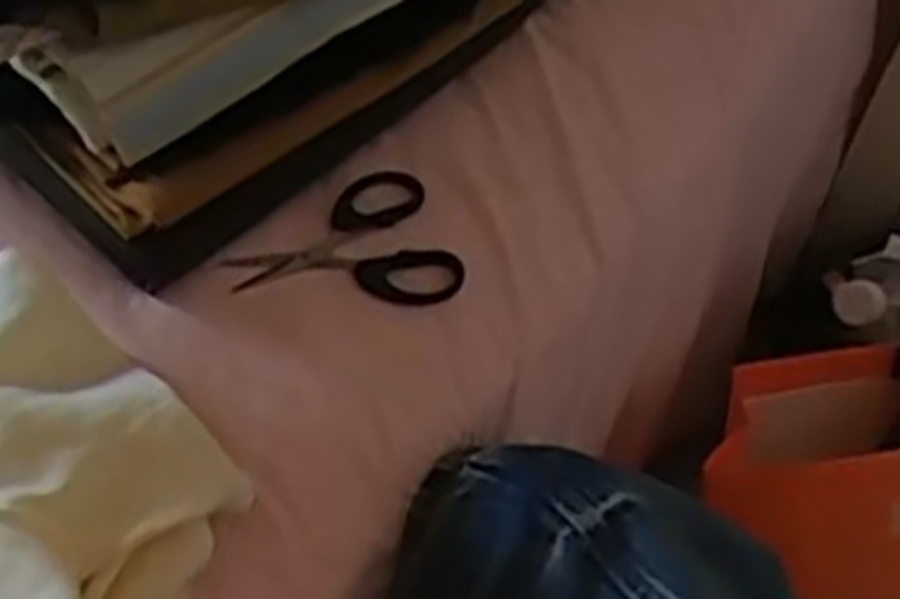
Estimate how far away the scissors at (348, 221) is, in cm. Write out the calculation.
Opposite edges: (222, 263), (464, 263)
Actual size across the view ≈ 10.9 cm
Size in pixels = 464 - 222 = 242 px
Focal length ≈ 1320 px
Distance = focal length * actual size / size in pixels = 1320 * 10.9 / 242 = 59.5 cm
